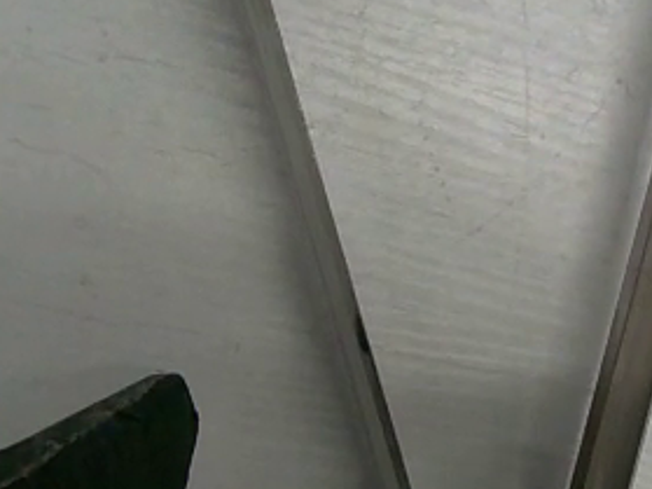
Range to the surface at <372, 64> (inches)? Approximately 6.9 inches.
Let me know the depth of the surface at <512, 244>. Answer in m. 0.178 meters.
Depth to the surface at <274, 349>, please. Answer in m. 0.177 meters from the camera.
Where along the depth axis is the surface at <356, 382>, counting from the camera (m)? It's about 0.178 meters away.
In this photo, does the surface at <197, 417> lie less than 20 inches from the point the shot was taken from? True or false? True
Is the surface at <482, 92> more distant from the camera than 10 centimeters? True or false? True
